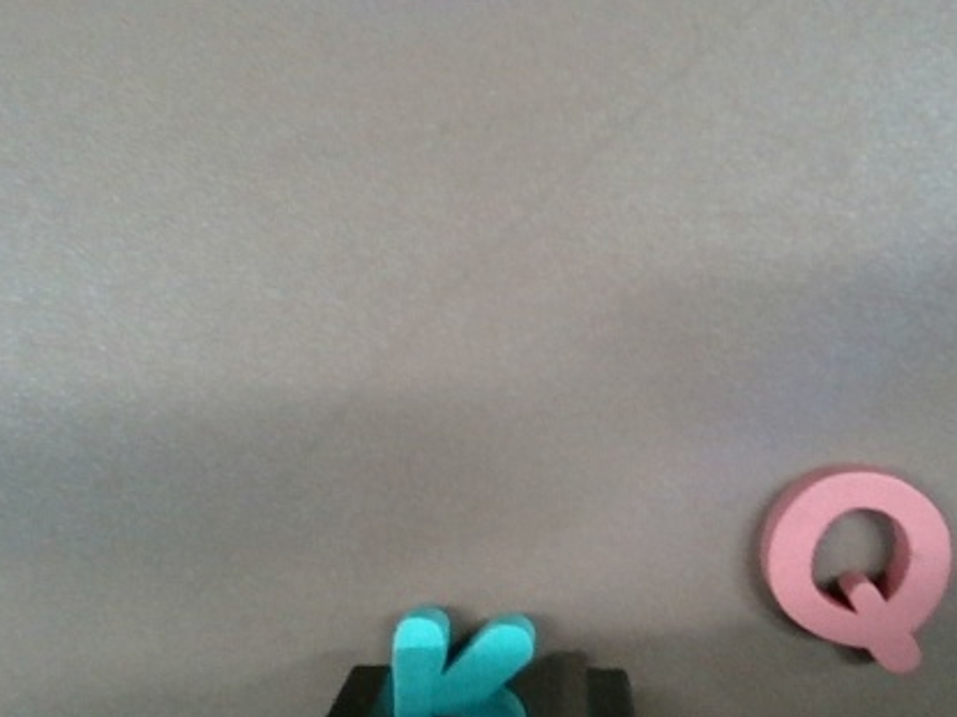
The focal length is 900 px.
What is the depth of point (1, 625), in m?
0.171
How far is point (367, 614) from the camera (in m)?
0.168
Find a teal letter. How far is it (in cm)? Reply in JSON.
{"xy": [460, 699], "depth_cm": 15.6}
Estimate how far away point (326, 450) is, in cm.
16.6
